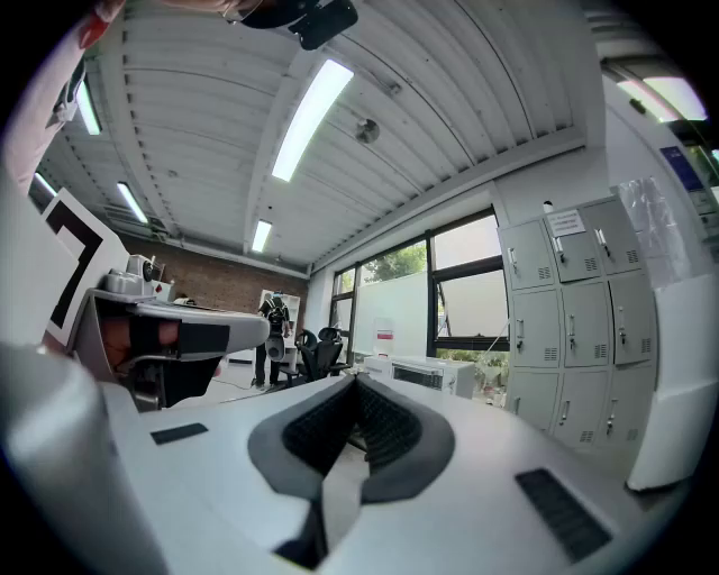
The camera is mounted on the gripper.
### Distance of the spot at (400,244) from the lens?
A. 4.71m B. 2.69m
B

### Seen from the camera, which is farther off, the spot at (398,203) or the spot at (493,198)?
A. the spot at (398,203) B. the spot at (493,198)
A

### How far is the spot at (443,226) from me, looking through this camera?
A. 0.99m B. 0.47m C. 0.22m D. 2.09m
D

### Taking depth into account, what's the distance between the spot at (443,226) and the spot at (294,180)?
A. 1.07m B. 2.05m
B

### Estimate the camera's range to the spot at (428,298).
A. 2.01m B. 0.98m
A

### Estimate how far from the lens the spot at (294,180) is.
A. 16.53m B. 7.98m C. 1.86m D. 3.85m
C

### Need depth of the spot at (401,172) from the camera.
A. 1.69m B. 6.52m C. 2.65m D. 4.16m
A

